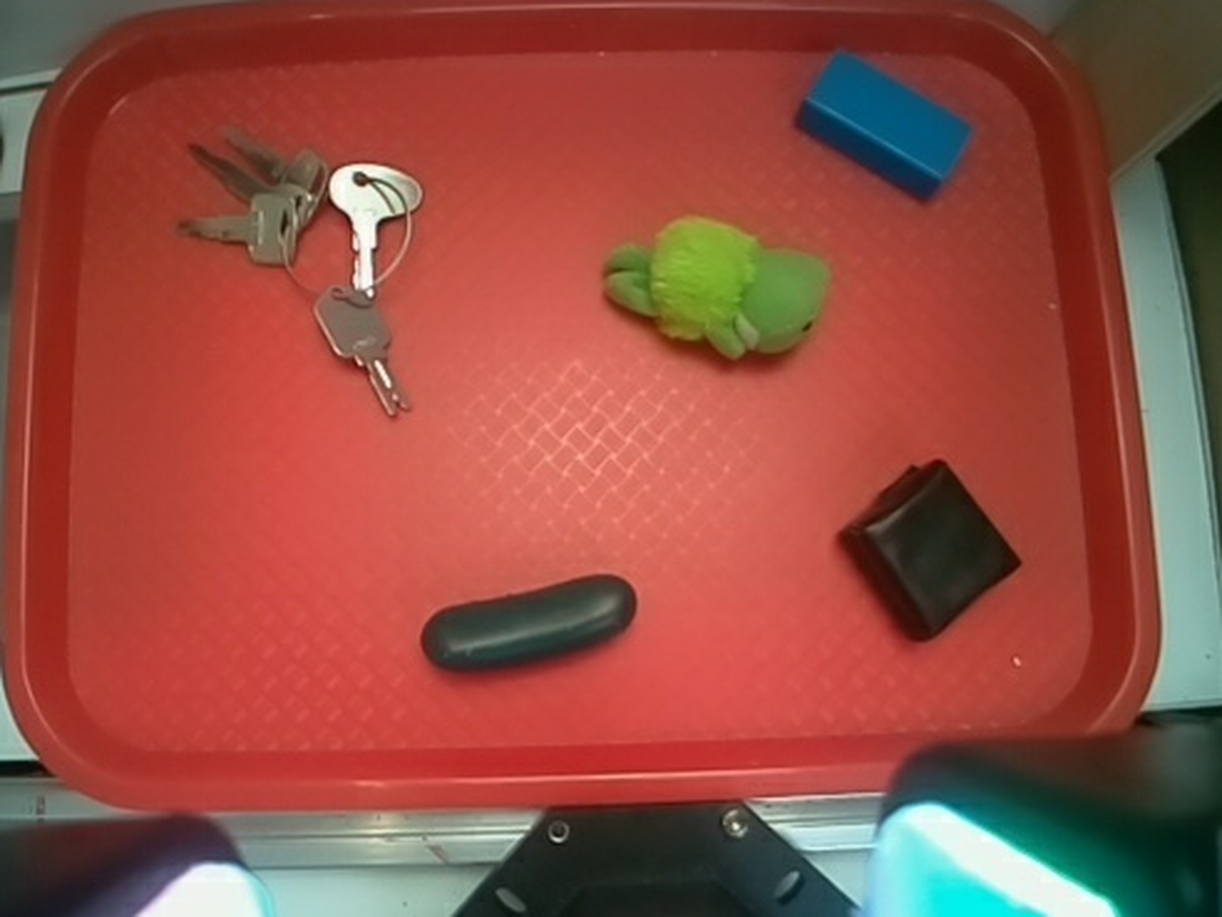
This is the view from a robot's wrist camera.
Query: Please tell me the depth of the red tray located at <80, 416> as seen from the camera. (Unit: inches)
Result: It's roughly 11.2 inches from the lens.
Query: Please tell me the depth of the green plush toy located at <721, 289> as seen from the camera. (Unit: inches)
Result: It's roughly 10.2 inches from the lens.
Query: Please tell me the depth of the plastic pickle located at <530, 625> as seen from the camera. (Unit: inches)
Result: It's roughly 10.4 inches from the lens.
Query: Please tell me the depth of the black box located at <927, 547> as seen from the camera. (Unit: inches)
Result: It's roughly 10.5 inches from the lens.
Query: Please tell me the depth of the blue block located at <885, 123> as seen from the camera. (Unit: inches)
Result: It's roughly 11.1 inches from the lens.
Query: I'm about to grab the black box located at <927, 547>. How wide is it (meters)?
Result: It measures about 0.044 meters.
